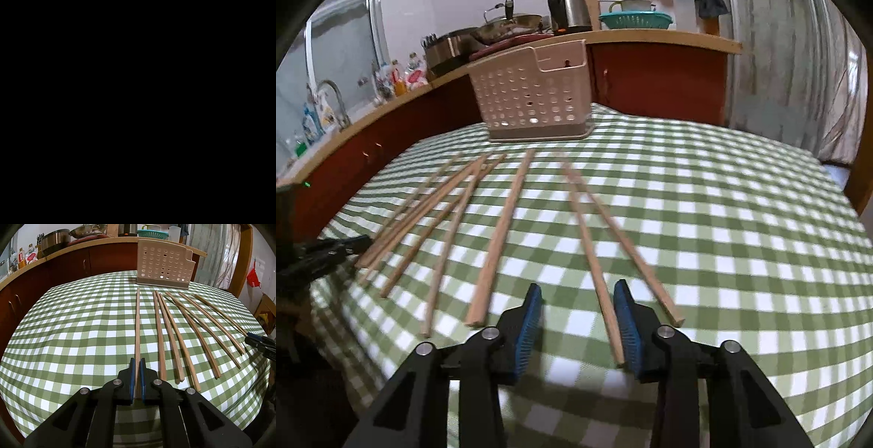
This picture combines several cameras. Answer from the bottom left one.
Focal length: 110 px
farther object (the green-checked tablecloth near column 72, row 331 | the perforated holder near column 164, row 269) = The perforated holder.
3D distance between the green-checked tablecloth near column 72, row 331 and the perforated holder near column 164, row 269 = 11.2 in.
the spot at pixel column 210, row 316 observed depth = 8.4 in.
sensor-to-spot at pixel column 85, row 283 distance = 12.5 in.
